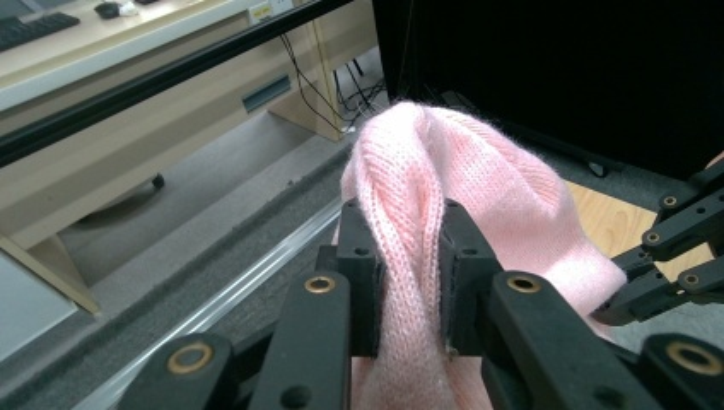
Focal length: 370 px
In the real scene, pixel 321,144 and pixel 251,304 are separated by 3 ft, point to point.
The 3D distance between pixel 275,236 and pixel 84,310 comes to 2 ft.
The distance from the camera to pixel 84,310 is 4 ft.
